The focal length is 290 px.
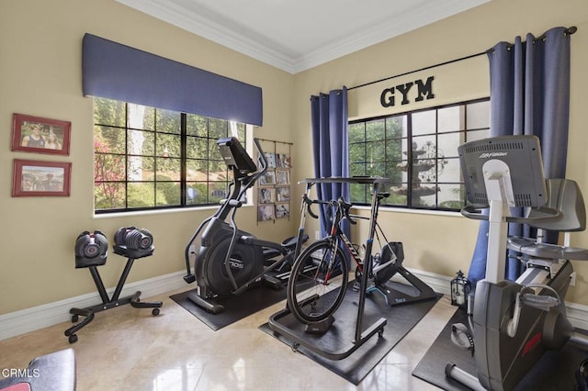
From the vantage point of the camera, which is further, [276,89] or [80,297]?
[276,89]

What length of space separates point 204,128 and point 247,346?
8.20ft

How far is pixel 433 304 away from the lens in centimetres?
282

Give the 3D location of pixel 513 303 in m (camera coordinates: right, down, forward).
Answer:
(1.15, 0.57, 1.53)

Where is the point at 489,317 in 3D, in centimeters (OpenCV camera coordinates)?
(102, 64, 153)

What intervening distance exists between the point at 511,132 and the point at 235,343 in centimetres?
288

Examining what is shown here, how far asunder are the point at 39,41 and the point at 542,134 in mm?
4142

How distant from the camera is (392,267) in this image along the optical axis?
293cm

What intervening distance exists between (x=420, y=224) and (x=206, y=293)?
2371 millimetres

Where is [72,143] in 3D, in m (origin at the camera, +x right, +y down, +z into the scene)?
(-1.91, -0.45, 2.51)

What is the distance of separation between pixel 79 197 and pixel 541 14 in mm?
4268

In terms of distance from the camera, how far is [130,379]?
5.79 feet

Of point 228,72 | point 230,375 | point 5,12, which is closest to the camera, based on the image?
point 230,375

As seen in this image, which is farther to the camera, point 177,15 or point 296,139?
point 296,139

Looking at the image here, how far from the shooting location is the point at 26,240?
2.32 metres

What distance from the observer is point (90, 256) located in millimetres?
2371

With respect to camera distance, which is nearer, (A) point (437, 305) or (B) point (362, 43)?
(A) point (437, 305)

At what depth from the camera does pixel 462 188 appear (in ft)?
10.00

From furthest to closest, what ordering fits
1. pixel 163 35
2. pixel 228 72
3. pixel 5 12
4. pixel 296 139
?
pixel 296 139 > pixel 228 72 > pixel 163 35 > pixel 5 12

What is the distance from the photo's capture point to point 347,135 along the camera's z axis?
146 inches

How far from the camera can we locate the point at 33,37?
7.54ft

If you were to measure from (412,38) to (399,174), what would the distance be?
152 centimetres

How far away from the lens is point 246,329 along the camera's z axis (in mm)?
2354
